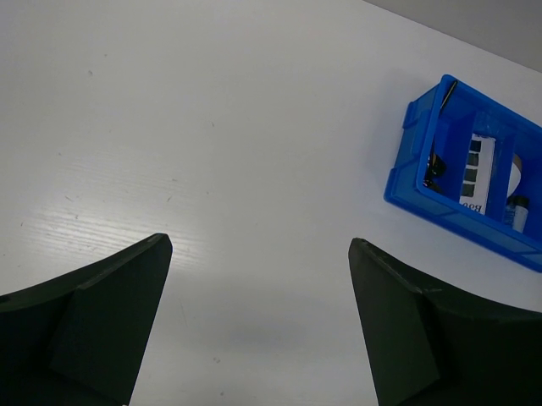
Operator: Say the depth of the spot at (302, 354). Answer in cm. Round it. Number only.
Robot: 44
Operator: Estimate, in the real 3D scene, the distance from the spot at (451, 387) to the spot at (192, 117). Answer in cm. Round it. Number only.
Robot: 44
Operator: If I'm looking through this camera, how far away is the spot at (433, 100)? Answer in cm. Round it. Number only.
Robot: 48
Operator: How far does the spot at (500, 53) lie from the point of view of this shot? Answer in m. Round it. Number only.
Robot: 0.65
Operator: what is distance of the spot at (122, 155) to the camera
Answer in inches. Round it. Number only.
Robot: 17
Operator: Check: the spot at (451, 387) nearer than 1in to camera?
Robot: no
